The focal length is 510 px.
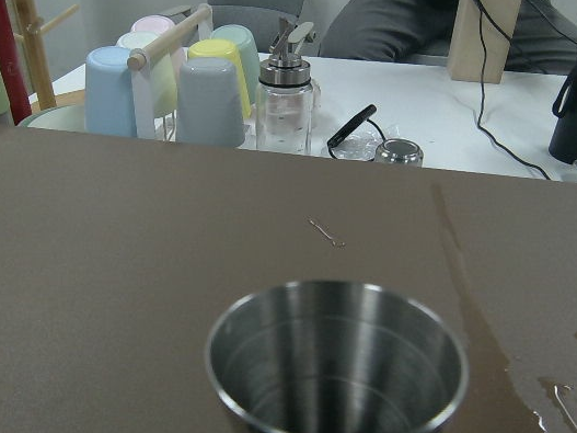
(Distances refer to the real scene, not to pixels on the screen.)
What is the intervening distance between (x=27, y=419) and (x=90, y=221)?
6.40 inches

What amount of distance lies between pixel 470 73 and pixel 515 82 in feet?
0.30

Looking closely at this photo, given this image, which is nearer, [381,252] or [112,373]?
[112,373]

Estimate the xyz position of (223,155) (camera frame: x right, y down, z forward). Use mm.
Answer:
(-59, -56, 463)

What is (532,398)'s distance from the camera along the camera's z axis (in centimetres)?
25.6

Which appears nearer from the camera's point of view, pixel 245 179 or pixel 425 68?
pixel 245 179

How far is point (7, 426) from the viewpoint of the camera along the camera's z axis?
0.756 feet

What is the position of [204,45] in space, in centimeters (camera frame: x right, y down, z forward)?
(-9.4, -19.0, 56.1)

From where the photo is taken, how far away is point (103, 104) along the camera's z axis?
20.50 inches

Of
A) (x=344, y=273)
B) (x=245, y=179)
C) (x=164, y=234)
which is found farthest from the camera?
(x=245, y=179)

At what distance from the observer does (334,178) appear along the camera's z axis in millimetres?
436

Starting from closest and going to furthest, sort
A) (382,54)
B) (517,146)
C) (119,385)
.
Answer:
(119,385) → (517,146) → (382,54)

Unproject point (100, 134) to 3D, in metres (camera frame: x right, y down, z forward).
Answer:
(-0.183, -0.080, 0.491)

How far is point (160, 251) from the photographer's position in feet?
1.12

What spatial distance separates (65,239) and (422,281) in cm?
24.2

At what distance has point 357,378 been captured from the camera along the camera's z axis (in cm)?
21.8

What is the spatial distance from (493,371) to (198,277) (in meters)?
0.18

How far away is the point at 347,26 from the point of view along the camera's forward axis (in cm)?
116.8

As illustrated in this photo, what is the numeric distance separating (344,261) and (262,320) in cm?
13.7

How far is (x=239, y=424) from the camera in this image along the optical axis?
16.7 cm

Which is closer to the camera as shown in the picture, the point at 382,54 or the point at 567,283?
the point at 567,283

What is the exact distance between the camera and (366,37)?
1.14 meters

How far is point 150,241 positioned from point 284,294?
0.542 ft
